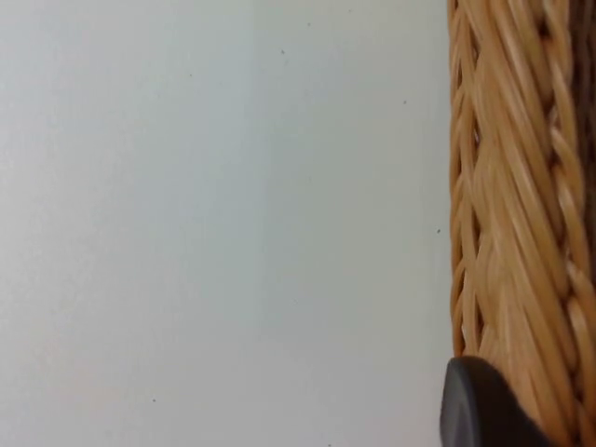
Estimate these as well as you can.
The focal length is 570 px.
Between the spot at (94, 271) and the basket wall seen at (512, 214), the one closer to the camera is the basket wall seen at (512, 214).
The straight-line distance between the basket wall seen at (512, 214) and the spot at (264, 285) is 9.1 cm.
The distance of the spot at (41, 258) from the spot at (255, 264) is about 6.4 cm.
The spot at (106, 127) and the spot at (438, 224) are 11.3 cm apart.
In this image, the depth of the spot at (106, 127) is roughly 18.2 cm.
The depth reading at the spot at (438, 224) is 19.3 cm.
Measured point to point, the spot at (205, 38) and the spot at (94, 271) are 8.4 cm apart.
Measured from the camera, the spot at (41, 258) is 17.4 cm away.
